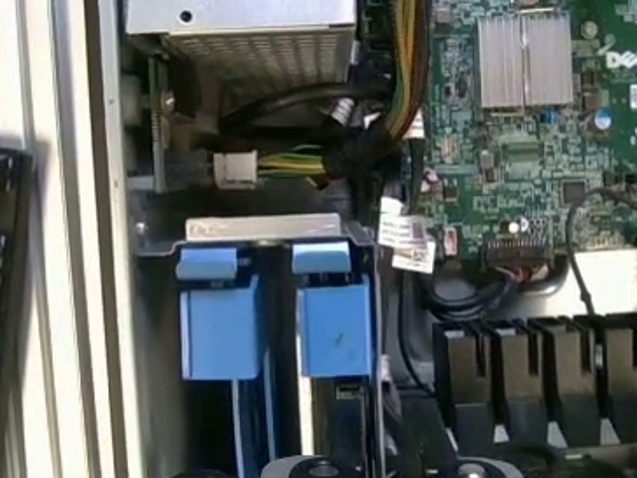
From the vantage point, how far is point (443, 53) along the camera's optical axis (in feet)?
1.082

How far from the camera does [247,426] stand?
0.236m

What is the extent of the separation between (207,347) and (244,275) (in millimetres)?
24

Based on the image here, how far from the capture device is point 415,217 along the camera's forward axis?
27.4 centimetres

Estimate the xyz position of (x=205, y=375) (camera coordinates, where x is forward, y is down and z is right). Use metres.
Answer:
(0.203, 0.040, -0.033)

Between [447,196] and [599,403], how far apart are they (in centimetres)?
11.7

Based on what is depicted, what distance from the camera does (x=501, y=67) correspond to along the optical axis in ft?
1.057

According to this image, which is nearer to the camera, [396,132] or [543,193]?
[396,132]

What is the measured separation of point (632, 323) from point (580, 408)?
0.042 meters

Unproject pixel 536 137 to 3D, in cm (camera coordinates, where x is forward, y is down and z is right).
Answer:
(33.3, -5.0, 10.7)

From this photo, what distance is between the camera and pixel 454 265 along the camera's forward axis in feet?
1.148

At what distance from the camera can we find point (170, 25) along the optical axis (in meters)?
0.185

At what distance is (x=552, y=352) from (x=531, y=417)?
26 millimetres

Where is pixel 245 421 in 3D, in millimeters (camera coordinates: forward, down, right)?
(234, 61, -24)

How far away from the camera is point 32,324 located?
0.366 metres

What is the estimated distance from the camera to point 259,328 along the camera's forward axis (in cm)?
21.0

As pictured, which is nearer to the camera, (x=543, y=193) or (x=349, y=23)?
(x=349, y=23)

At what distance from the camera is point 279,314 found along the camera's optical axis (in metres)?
0.237

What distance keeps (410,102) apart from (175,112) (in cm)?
8.8

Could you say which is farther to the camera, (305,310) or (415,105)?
(415,105)

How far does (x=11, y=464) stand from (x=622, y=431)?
30.5 cm

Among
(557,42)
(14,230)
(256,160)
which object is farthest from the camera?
(14,230)

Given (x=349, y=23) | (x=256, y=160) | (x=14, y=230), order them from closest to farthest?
1. (x=349, y=23)
2. (x=256, y=160)
3. (x=14, y=230)
